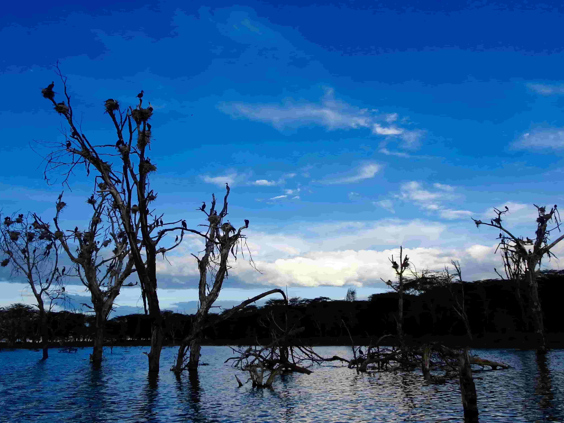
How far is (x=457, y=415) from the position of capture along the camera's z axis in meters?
14.4

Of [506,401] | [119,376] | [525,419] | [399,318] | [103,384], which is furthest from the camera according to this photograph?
[399,318]

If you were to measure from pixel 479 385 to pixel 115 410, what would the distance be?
604 inches

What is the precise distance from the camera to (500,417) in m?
13.8

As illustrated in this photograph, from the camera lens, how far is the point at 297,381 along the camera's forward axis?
86.4ft

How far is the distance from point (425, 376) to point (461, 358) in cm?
1151

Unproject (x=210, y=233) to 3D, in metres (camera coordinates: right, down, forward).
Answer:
(-4.06, 1.27, 27.46)

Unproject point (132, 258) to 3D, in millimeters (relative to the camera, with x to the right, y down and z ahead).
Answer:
(-11221, 3562, 36298)

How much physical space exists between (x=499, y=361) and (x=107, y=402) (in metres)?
26.6

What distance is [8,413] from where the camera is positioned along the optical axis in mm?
17347

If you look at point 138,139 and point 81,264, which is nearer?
point 138,139

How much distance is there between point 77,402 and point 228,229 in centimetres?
1116

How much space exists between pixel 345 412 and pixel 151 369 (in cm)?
1248

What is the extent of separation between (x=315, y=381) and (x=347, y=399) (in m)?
8.06

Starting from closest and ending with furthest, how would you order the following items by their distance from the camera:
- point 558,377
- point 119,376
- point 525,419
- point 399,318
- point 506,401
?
1. point 525,419
2. point 506,401
3. point 558,377
4. point 119,376
5. point 399,318

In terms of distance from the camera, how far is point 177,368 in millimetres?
28681

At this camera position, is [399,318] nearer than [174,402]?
No

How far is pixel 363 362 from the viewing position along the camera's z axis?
29.5 m

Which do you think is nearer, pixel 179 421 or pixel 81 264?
pixel 179 421

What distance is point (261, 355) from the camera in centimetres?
3082

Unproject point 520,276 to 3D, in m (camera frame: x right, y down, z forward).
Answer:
(22.56, 6.11, 44.81)

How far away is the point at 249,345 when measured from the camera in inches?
1109

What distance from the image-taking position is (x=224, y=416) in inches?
615
